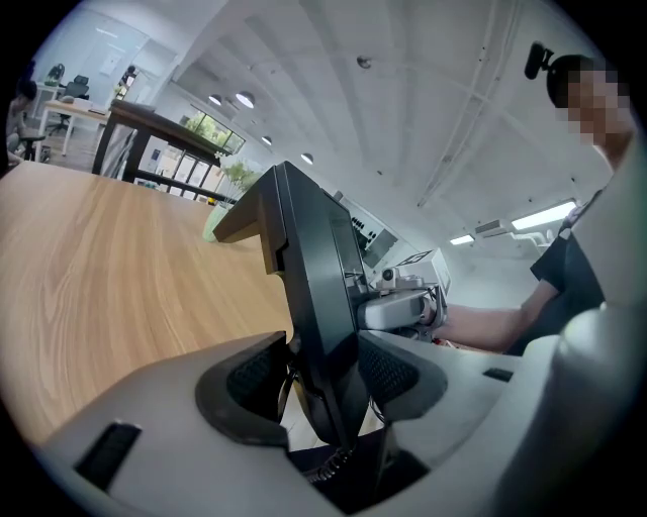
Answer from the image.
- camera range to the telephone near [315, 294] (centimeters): 9.5
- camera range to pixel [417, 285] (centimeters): 18.4
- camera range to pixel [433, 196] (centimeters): 351.5
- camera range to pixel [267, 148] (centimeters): 604.0
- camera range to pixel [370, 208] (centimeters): 523.1
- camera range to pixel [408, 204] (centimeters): 470.8
